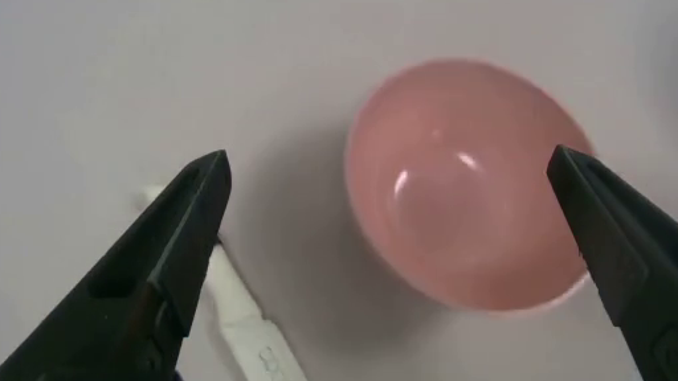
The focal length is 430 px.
[request] How far does the pink bowl seen at column 469, row 184 lie from the point of view of this shot? Tell me briefly.
[reply] Depth: 29.2 centimetres.
[request] Tell me the distance between the pink bowl seen at column 469, row 184 and the white knife seen at column 249, row 344. Tell me briefly.
[reply] approx 17.2 centimetres
[request] How far do you reckon the point at column 397, row 233 is from the point at column 575, row 50? Tell me briefly.
[reply] About 25.1 centimetres apart.
[request] What's the depth of the white knife seen at column 249, row 344 in this frame? Tell me briefly.
[reply] Estimated at 23.4 centimetres.
[request] In this picture, how far from the camera is the point at column 575, row 50? Tell me briefly.
[reply] Its depth is about 37.0 centimetres.
[request] How far does the point at column 330, row 375 lie from the point of view of this shot? Tell me briefly.
[reply] That's 23.5 centimetres.
[request] I want to know how far the point at column 397, row 233 is from the camera. Tell me briefly.
[reply] Looks like 27.0 centimetres.
